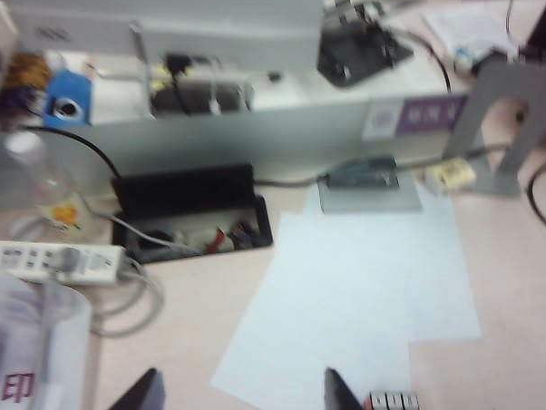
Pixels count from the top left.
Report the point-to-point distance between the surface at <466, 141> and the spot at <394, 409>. 49.3 centimeters.
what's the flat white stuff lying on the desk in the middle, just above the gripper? sheets of paper
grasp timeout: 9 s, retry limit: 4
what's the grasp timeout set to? The grasp timeout is set to 9 s.
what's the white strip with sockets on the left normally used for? powering several plugged-in devices
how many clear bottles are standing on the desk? one
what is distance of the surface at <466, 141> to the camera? 75.2 centimeters.
